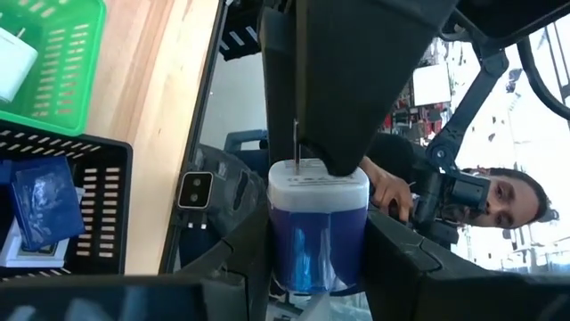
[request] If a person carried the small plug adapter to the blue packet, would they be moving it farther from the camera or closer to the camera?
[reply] farther
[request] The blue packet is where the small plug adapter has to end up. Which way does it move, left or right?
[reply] left
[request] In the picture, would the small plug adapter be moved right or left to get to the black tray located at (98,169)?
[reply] left
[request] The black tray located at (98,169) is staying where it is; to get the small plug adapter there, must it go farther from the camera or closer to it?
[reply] farther
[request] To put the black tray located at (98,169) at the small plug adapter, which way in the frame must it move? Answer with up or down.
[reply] down
